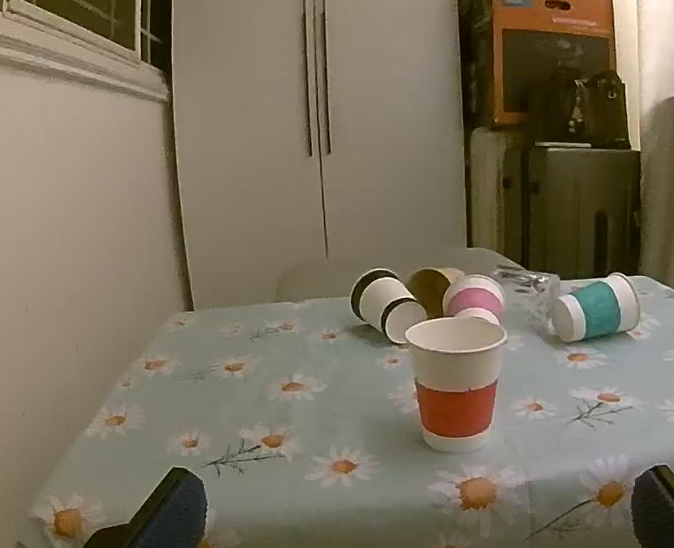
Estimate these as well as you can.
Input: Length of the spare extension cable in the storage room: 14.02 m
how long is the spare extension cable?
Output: 14.02 m
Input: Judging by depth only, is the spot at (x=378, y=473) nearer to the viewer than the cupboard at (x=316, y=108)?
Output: Yes.
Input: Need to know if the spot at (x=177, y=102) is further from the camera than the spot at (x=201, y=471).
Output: Yes.
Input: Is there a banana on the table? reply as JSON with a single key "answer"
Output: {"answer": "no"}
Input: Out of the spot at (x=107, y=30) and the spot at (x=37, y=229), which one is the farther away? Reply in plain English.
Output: Probably the spot at (x=107, y=30).
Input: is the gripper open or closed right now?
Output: Open, fingers wide apart
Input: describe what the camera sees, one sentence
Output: Several paper cups with coloured bands sit on a table with a daisy-print cloth, one upright and the others tipped over, with a tall pale cupboard behind.
